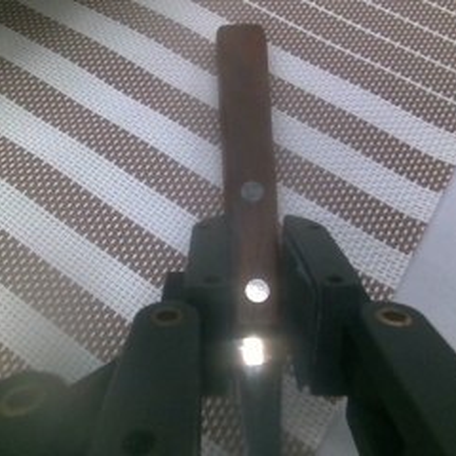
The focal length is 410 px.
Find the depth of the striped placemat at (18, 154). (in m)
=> Its depth is about 0.123 m.
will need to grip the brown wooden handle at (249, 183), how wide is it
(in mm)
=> Looks like 12 mm.
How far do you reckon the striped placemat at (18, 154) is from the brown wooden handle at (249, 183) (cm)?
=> I get 7.3 cm.
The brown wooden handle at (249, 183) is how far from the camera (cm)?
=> The brown wooden handle at (249, 183) sits about 9.7 cm away.
